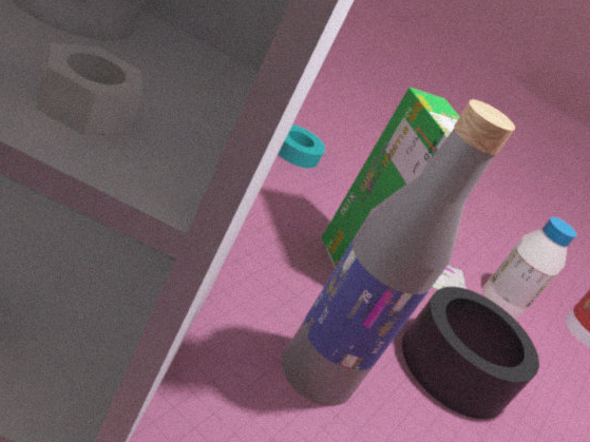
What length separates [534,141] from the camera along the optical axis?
3.987ft

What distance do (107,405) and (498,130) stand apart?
269mm

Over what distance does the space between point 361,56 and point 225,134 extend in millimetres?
873

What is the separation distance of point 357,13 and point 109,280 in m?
1.07

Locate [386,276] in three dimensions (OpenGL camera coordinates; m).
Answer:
(0.057, -0.034, -0.405)

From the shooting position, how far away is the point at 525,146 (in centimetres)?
116.8

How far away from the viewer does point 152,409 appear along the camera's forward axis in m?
0.41

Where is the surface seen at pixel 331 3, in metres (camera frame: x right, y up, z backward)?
(0.011, 0.067, -0.205)

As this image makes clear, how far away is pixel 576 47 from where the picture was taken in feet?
7.90

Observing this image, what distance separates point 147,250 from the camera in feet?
1.63

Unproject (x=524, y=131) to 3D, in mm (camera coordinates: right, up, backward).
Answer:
(435, 170, -1239)

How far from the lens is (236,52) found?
0.41 meters

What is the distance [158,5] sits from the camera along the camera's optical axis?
410 millimetres

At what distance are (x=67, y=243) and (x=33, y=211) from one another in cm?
3.7

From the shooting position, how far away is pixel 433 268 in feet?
1.32

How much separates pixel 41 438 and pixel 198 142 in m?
0.18

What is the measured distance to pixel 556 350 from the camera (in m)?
0.66
